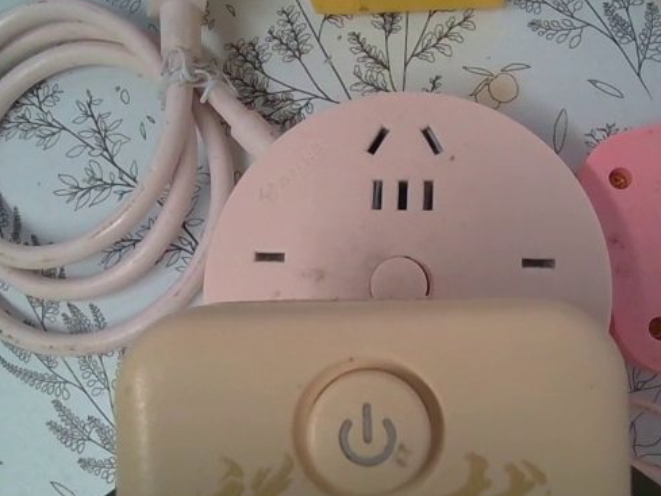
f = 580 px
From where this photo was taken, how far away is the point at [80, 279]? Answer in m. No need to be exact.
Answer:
Its depth is about 0.19 m.
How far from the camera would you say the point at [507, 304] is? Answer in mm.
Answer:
That's 62 mm.
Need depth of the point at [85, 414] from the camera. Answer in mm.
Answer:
That's 182 mm.
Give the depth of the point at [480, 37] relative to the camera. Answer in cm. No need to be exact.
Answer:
Somewhere near 18 cm.
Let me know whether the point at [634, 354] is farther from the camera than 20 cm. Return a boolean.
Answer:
false
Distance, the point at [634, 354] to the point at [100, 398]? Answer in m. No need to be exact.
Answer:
Approximately 0.15 m.
